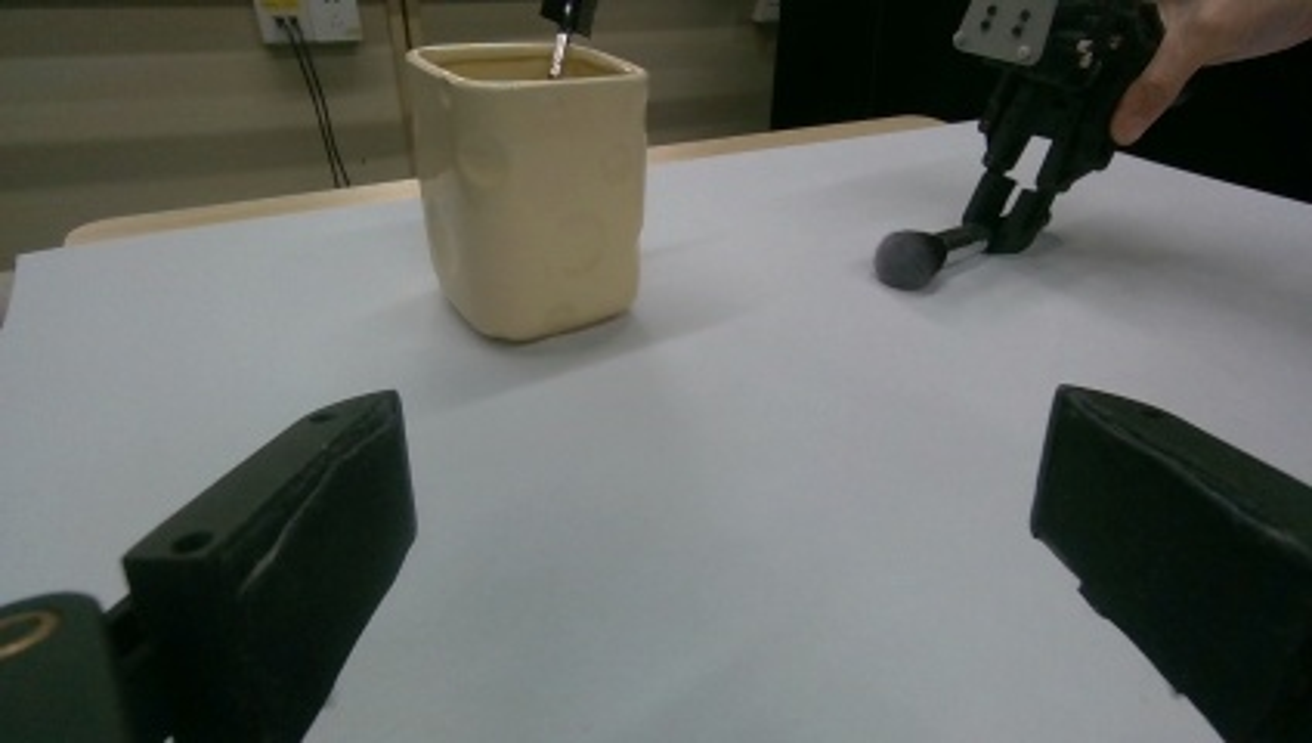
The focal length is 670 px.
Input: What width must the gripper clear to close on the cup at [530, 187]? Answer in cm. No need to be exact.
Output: 9 centimetres.
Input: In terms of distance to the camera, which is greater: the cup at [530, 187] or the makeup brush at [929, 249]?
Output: The makeup brush.
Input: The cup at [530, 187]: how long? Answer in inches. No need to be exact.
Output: 5 inches.
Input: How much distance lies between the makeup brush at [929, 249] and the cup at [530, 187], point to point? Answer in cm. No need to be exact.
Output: 21 centimetres.
